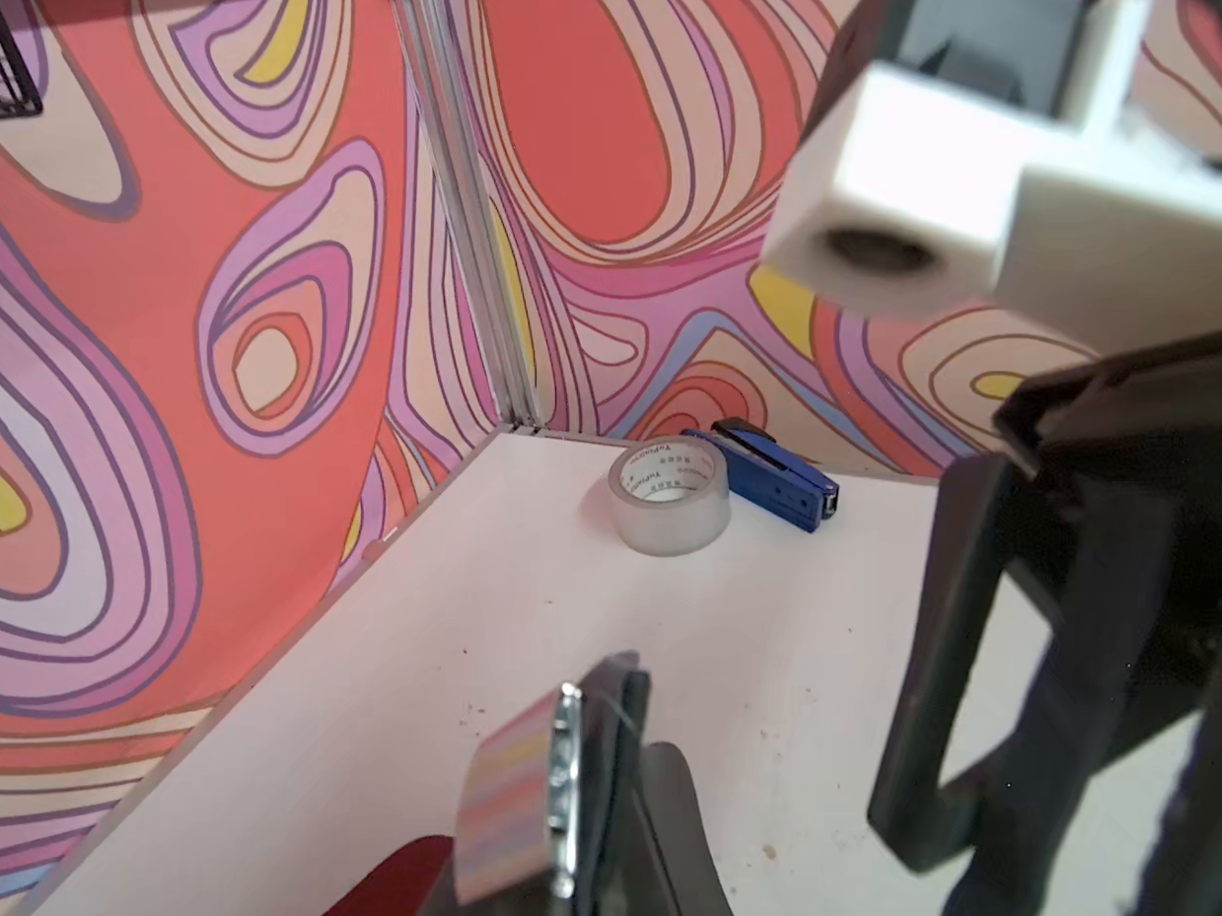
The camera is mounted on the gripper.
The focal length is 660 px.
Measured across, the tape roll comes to 9 cm.
